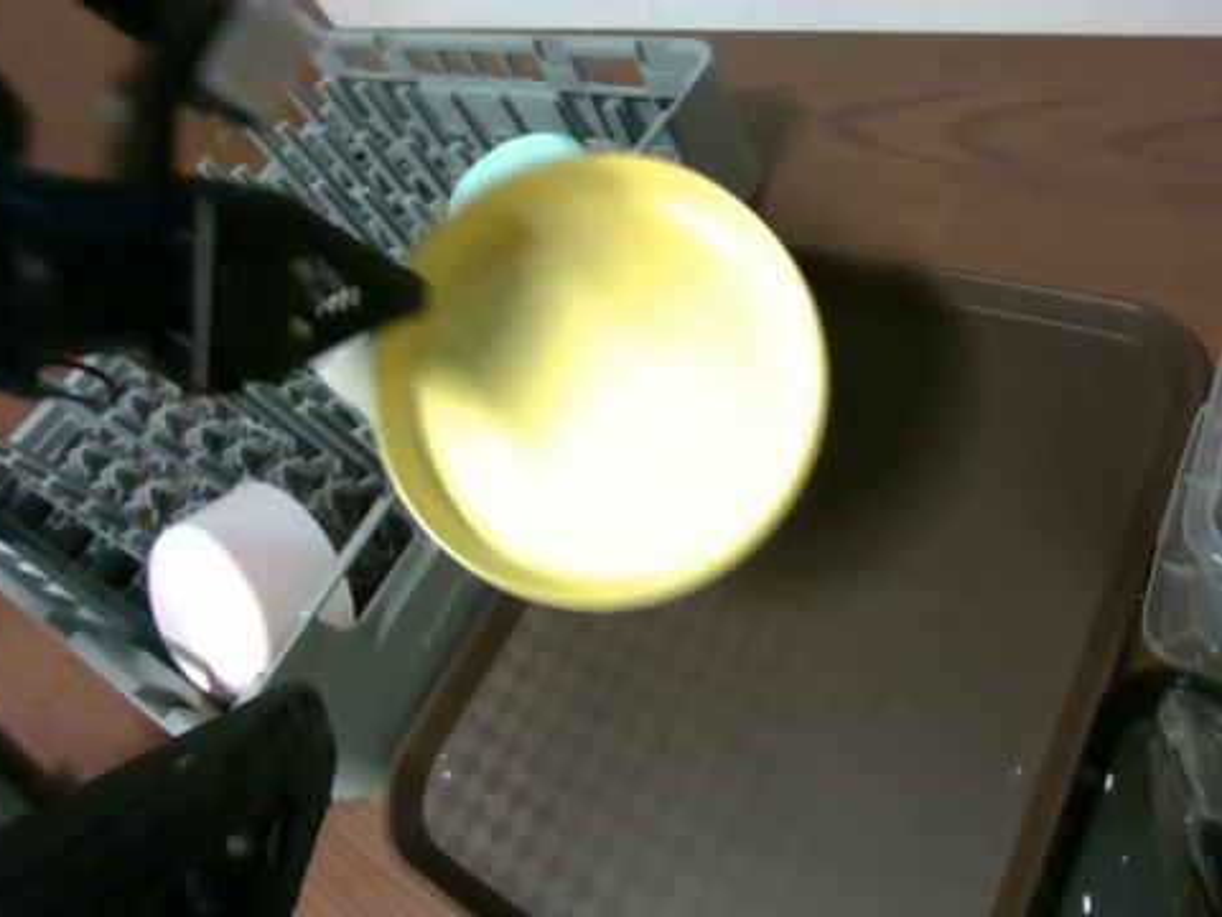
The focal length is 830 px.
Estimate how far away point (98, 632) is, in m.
0.46
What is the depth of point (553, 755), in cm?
40.8
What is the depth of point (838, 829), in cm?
35.1
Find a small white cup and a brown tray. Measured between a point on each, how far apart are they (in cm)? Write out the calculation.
Small white cup: at (240, 561), depth: about 39.6 cm
Brown tray: at (782, 747), depth: about 37.6 cm
Difference in the image plane: about 27.3 cm
Depth difference = 39.6 - 37.6 = 2.0 cm
Total distance = sqrt(difference in the image plane^2 + depth difference^2) = sqrt(27.3^2 + 2.0^2) = 27.4 cm
